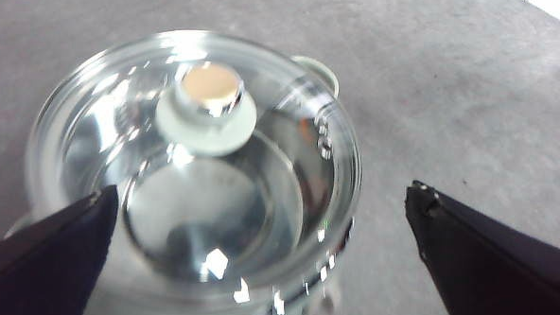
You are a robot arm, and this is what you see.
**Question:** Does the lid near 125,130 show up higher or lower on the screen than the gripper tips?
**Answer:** higher

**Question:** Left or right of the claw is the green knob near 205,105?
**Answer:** left

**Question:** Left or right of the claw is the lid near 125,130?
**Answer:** left

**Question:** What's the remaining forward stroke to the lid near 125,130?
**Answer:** 24.3 cm

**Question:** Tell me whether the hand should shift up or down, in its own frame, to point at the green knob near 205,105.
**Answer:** down

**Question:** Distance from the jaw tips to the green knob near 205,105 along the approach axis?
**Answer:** 15.0 cm

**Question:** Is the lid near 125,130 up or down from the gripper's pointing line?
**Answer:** down

